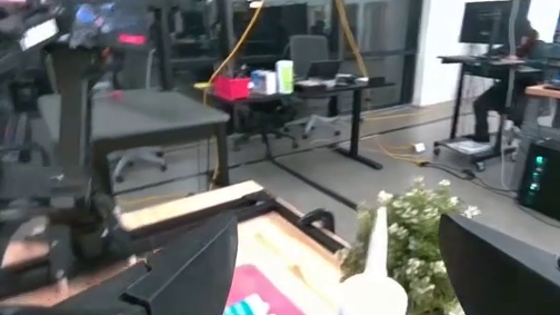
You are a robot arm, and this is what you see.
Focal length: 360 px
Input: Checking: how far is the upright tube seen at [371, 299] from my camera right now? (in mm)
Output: 250 mm.
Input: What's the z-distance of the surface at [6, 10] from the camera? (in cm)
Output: 50.3 cm.
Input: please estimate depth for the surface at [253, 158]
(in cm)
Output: 353.4 cm.
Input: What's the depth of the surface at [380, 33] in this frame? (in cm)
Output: 486.4 cm.
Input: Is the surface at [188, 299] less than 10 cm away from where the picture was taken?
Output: Yep.
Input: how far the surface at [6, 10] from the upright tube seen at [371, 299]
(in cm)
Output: 57.3 cm.
